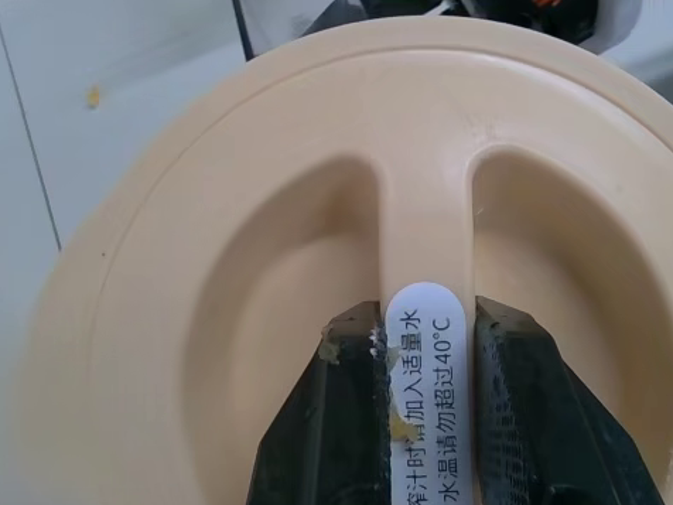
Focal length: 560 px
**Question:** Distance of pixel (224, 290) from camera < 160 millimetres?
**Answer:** yes

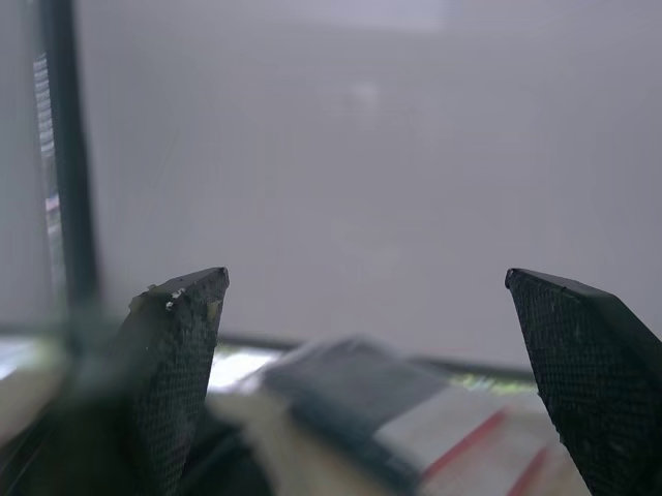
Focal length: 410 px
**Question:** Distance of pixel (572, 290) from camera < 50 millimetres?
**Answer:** no

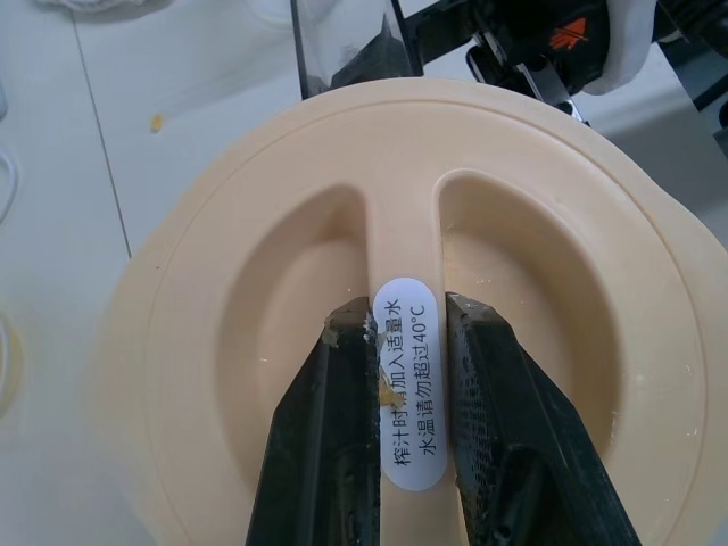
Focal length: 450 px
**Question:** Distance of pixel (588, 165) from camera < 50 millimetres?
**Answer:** no

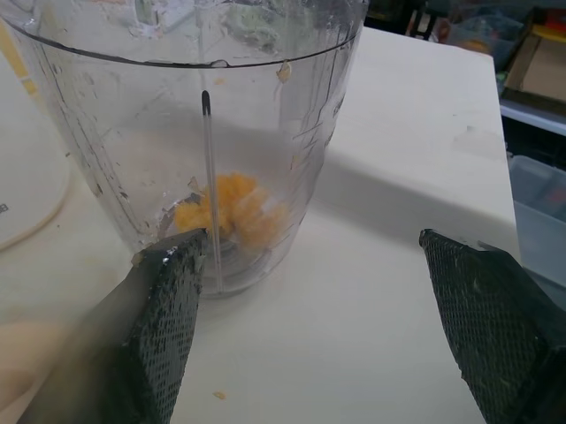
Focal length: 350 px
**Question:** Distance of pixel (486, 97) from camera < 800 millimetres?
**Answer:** yes

